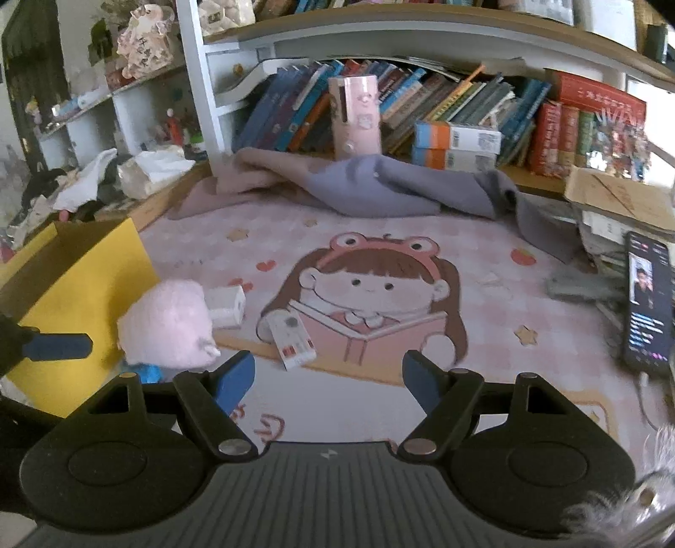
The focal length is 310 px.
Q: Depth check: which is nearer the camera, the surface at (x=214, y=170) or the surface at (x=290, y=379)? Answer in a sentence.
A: From the camera's viewpoint, the closer of the surface at (x=214, y=170) and the surface at (x=290, y=379) is the surface at (x=290, y=379).
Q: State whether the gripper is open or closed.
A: The gripper is open, with its two fingers spread apart.
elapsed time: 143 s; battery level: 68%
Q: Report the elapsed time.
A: 143 s
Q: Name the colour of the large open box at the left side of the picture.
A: The large open box is yellow.
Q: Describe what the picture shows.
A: A black gripper with blue-padded fingers faces a desk covered by a pink checked mat with a cartoon girl reading, with a yellow box and a pink plush object on the left, a phone on the right, and shelves of books behind.
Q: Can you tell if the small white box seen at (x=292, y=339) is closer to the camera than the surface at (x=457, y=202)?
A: Yes.
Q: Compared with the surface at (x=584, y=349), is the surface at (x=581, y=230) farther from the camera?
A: Yes.
